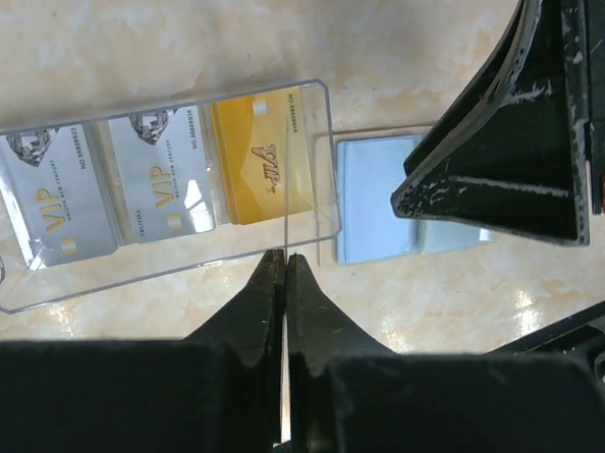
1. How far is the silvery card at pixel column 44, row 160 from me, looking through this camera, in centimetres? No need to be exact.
26
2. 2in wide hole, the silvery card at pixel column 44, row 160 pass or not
no
